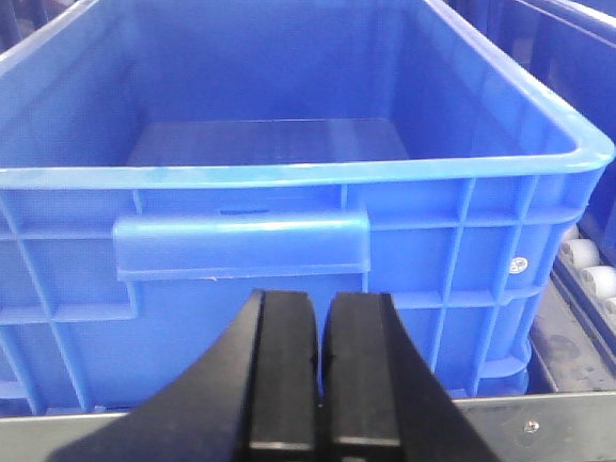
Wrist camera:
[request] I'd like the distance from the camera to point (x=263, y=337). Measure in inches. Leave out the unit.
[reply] 3.9
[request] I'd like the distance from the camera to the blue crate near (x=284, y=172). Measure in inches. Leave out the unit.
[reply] 8.4
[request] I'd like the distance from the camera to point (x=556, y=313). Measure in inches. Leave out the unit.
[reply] 13.5
